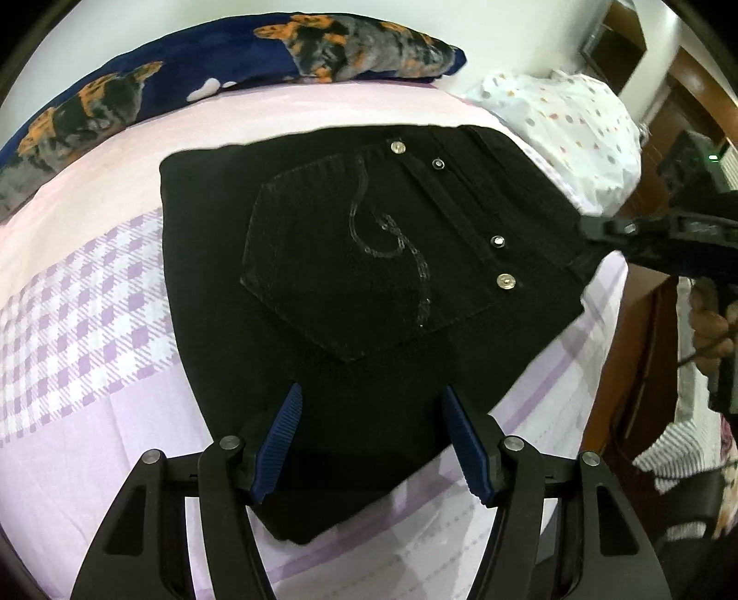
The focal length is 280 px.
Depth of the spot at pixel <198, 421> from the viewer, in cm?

The camera's distance to the spot at pixel <198, 421> comes out to 11.5 cm.

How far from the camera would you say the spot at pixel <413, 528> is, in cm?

Relative to the camera, the spot at pixel <413, 528> sits at a depth of 10.9 cm.

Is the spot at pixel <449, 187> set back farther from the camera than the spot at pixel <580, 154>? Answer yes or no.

no

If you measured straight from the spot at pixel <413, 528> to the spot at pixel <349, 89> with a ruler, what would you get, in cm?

The spot at pixel <413, 528> and the spot at pixel <349, 89> sit about 52.0 cm from each other.

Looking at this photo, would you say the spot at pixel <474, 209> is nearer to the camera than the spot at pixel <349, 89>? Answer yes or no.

yes

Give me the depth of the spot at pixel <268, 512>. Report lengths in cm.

The camera sees the spot at pixel <268, 512> at a depth of 9.2 cm.

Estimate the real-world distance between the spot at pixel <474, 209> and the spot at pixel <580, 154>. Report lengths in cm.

The distance separating the spot at pixel <474, 209> and the spot at pixel <580, 154> is roughly 83.2 cm.

